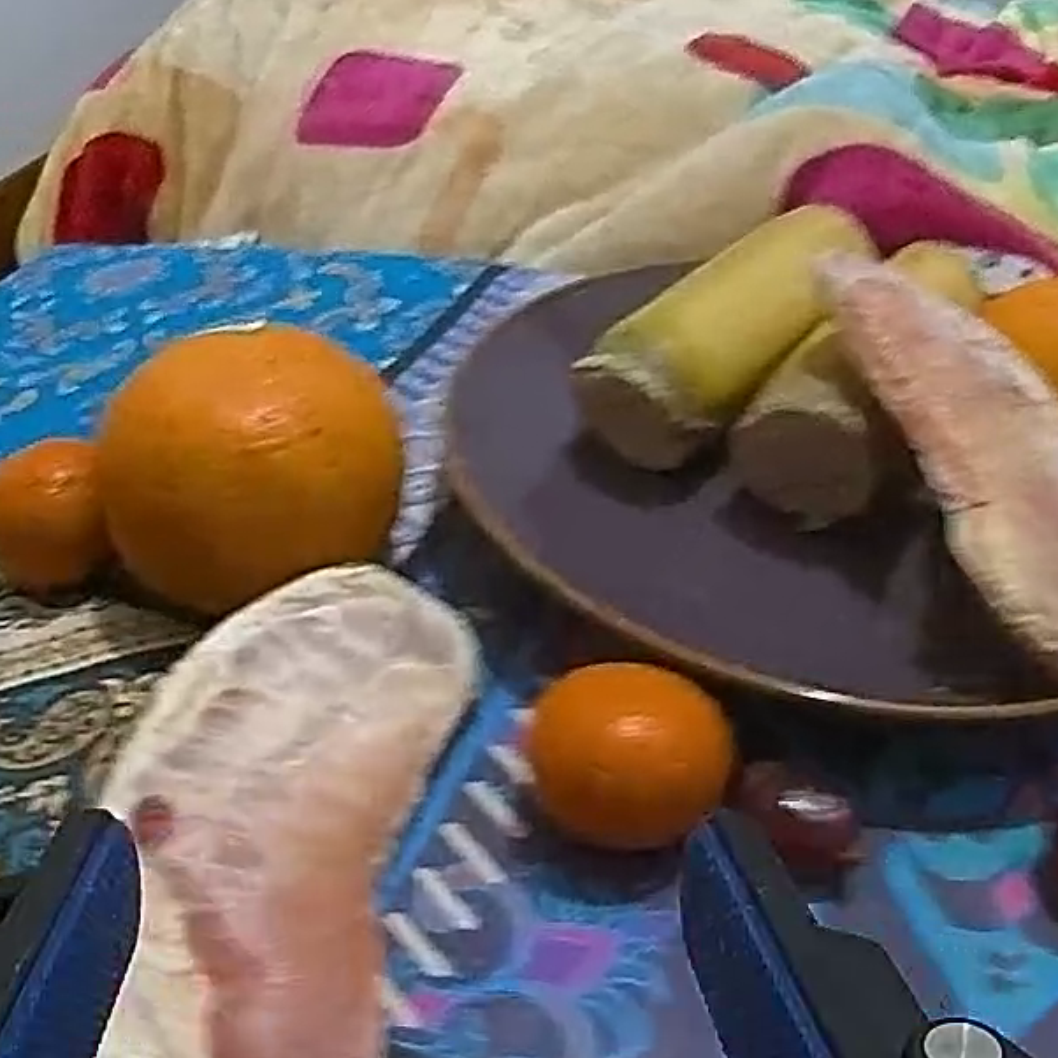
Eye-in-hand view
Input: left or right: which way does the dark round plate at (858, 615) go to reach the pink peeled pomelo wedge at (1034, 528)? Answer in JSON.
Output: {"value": "right"}
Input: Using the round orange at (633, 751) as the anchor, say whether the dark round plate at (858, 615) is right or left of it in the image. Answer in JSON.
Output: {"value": "right"}
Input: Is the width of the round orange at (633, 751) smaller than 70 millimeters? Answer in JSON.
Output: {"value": true}
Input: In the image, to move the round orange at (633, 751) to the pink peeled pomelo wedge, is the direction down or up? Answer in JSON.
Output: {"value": "up"}
